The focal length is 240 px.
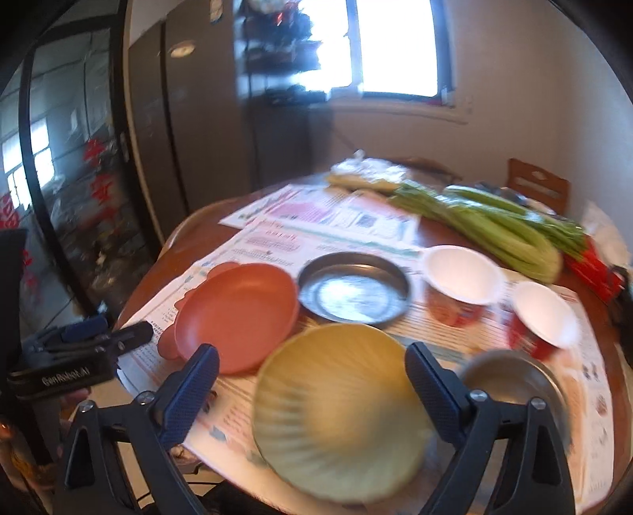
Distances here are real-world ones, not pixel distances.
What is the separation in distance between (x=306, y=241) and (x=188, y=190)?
1.03 meters

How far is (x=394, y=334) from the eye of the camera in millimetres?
236

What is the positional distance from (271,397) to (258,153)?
39.37 inches

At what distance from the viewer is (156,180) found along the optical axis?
115.5 centimetres

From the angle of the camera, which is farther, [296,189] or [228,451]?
[296,189]

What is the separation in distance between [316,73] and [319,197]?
3.934ft

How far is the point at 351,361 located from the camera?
20.8 centimetres

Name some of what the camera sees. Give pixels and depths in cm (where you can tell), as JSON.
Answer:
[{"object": "wooden chair", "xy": [538, 188]}, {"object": "orange plate", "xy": [239, 317], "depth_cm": 25.9}, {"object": "round metal pan", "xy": [354, 291], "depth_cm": 29.3}, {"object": "steel bowl", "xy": [510, 380], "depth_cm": 14.9}, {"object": "yellow ribbed plate", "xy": [336, 412], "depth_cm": 17.4}]

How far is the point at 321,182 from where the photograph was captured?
67.0cm

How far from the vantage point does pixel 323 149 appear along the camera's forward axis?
135.1 cm

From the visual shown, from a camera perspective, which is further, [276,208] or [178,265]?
[276,208]

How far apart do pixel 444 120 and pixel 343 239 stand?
3.909 ft

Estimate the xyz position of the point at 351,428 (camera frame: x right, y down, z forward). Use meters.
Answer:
(0.030, 0.118, 0.163)

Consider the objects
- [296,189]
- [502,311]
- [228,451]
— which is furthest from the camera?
[296,189]

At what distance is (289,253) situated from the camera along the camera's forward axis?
0.37 meters

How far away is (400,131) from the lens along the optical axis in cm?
112.6

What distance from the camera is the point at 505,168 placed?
96.1 cm

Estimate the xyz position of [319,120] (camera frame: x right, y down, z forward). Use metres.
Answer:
(0.030, -0.942, 1.241)
